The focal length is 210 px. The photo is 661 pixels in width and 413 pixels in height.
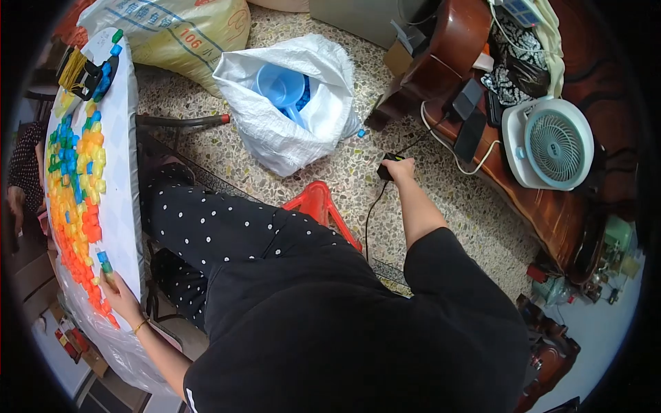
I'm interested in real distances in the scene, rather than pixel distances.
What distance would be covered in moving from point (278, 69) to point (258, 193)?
1.568 ft

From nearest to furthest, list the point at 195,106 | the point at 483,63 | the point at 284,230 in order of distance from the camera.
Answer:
the point at 284,230, the point at 483,63, the point at 195,106

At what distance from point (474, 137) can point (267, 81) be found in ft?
2.45

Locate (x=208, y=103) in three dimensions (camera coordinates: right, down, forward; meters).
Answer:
(-0.516, -0.418, 0.720)

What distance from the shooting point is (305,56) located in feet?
1.55

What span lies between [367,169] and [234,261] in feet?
2.09

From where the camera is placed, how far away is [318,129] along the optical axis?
608 millimetres

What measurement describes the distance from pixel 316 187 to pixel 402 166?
35.7cm

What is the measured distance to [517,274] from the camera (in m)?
1.01

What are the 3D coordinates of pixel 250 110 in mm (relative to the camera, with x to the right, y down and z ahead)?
(-187, -217, 442)

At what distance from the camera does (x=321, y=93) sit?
563 mm

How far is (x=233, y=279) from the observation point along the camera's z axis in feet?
0.82

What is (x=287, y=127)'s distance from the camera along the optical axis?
477mm

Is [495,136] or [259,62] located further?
[259,62]

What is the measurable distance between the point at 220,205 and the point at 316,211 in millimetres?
324

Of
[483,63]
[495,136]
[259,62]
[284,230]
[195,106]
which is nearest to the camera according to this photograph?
[284,230]

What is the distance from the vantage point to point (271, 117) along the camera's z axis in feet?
1.50

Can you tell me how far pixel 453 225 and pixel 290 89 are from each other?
0.90m

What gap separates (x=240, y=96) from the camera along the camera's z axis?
1.409ft

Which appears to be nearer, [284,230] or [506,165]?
[284,230]

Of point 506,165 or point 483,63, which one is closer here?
point 483,63

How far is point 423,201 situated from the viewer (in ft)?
1.21

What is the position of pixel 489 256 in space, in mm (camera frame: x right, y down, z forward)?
(912, 312, 924)
